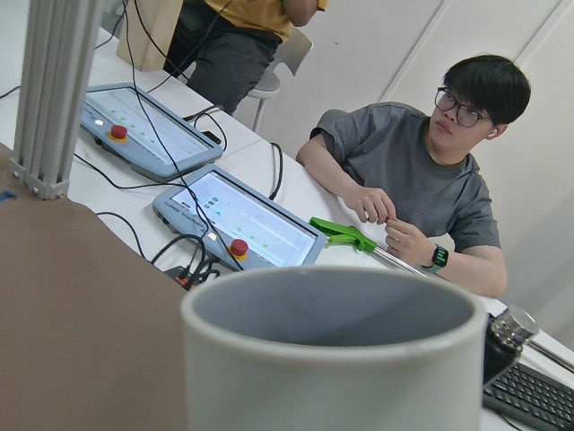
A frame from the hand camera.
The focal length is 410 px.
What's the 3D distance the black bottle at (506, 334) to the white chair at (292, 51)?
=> about 1.380 metres
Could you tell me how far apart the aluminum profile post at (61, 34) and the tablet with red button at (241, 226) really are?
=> about 0.441 metres
